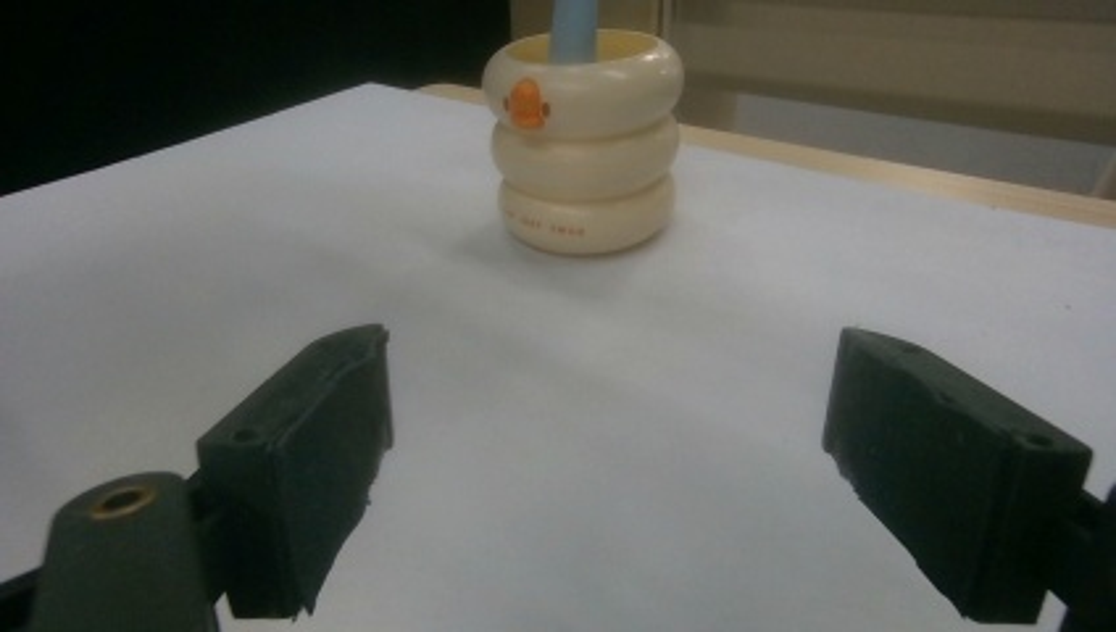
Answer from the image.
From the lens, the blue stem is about 27.4 centimetres away.
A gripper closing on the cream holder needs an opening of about 9.7 centimetres.
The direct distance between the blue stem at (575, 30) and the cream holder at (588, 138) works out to 5.2 centimetres.
